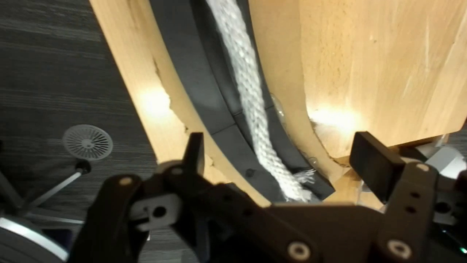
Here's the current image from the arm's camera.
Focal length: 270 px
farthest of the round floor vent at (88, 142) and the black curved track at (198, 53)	the round floor vent
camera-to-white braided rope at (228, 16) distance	0.18 m
